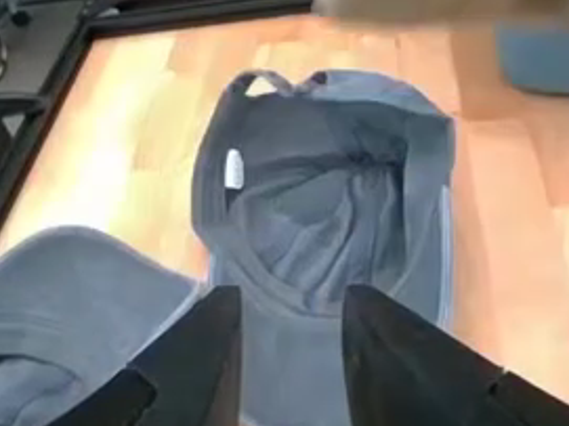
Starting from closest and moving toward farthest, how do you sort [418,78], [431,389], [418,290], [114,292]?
1. [431,389]
2. [418,290]
3. [114,292]
4. [418,78]

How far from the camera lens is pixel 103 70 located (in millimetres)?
704

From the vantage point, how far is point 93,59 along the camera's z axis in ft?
2.370

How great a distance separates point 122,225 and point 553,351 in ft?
1.044

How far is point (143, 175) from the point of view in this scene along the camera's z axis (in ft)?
1.877

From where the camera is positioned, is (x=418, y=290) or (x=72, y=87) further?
(x=72, y=87)

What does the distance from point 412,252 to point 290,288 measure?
0.087 metres

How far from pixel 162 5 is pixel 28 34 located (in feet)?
6.808

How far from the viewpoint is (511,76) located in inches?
22.07

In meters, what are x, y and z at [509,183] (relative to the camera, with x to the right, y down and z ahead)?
(0.159, -0.021, 0.496)

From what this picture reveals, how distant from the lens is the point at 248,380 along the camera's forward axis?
41.1cm

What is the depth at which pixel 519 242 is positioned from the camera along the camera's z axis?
459 mm

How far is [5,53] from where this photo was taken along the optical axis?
2.447m

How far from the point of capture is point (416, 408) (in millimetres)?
74

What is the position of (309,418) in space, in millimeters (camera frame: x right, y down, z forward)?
(13, 117, 392)

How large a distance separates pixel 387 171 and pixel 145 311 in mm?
196

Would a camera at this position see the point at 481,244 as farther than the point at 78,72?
No

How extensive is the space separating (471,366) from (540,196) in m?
0.437

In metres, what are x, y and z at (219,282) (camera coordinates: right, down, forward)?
(-0.045, 0.046, 0.454)

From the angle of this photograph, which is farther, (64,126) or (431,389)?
(64,126)

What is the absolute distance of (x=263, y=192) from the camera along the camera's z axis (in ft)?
1.694

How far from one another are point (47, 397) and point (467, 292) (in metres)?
0.269

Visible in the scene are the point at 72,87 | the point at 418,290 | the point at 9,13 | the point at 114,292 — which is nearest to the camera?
the point at 418,290
